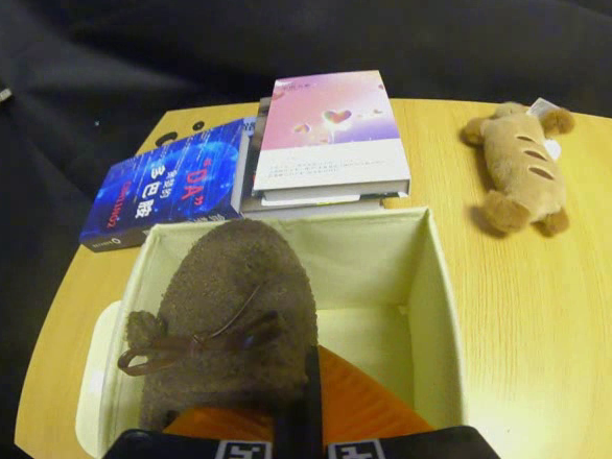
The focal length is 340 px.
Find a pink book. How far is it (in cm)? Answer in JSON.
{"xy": [333, 151], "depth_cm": 35.1}
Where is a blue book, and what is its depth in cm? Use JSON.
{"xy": [175, 186], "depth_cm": 40.8}
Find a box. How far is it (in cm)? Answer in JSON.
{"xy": [371, 254], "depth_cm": 24.8}
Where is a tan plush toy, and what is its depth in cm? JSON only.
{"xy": [524, 201], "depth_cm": 32.2}
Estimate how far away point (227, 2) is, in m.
0.479
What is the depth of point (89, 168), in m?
0.769
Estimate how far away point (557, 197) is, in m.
0.320
